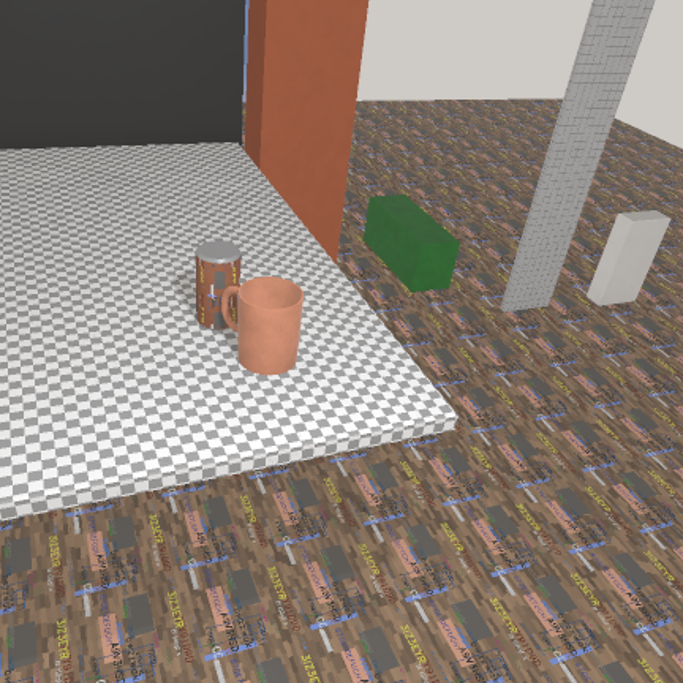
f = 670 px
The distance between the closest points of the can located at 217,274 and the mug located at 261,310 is 0.9 centimeters.
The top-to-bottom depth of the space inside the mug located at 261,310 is 10.5 centimeters.
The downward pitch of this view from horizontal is 34°.
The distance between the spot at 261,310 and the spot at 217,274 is 12.2 centimeters.
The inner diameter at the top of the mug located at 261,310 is 8.5 centimeters.
